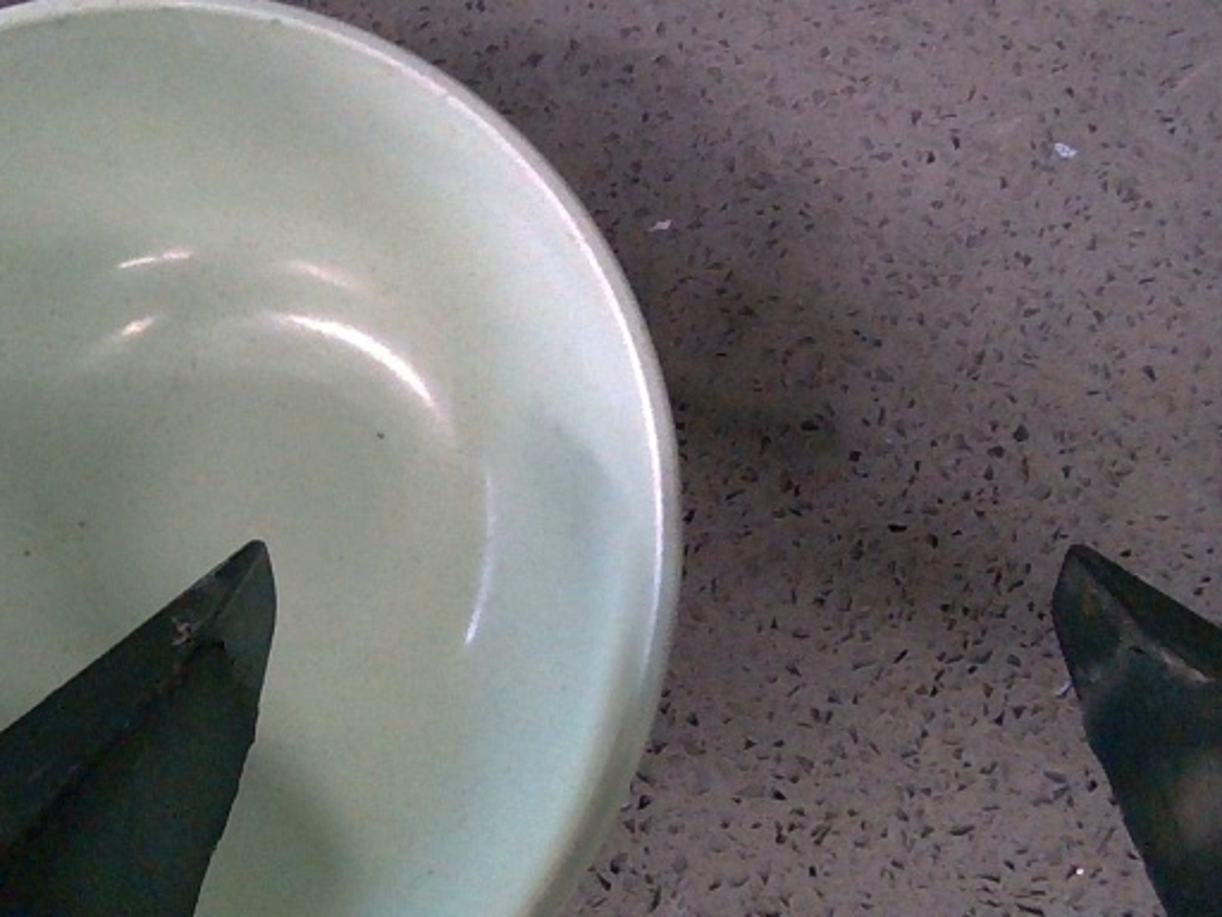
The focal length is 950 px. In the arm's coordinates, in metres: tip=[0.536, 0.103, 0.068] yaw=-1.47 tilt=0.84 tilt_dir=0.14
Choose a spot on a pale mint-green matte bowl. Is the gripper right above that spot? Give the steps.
Pale mint-green matte bowl: at (177, 278)
Where the gripper would land: (638, 570)
Error right in the picture ≈ -0.074 m
Error up in the picture ≈ 0.051 m
Picture right, in the arm's axes = (cos(yaw), sin(yaw)) = (cos(-1.47), sin(-1.47)) = (0.101, -0.995)
Picture up, in the arm's axes = (-sin(yaw), cos(yaw)) = (0.995, 0.101)
Move = error right × picture right + error up × picture up = -0.074 × (0.101, -0.995) + 0.051 × (0.995, 0.101) = (0.043, 0.079) m
New position = tip + move = (0.536, 0.103) + (0.043, 0.079) = (0.579, 0.182) m
Length of the move = √(0.043² + 0.079²) = 0.090 m
Lined up (within 0.02 m)? 0.090 ≥ 0.02, so no
